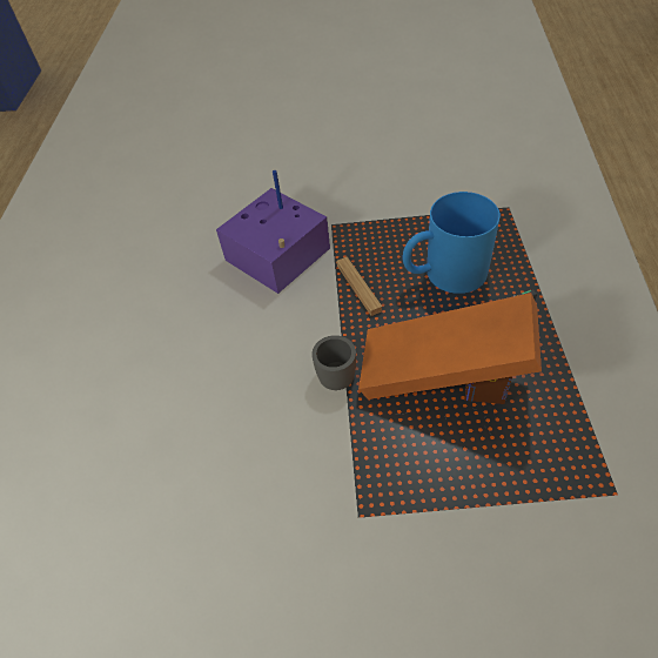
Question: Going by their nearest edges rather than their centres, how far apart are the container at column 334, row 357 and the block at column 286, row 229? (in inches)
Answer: about 5 inches

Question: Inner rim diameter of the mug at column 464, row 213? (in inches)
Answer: about 3 inches

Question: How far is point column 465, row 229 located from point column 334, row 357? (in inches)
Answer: about 10 inches

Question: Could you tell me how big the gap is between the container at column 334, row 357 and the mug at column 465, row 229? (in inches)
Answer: about 5 inches

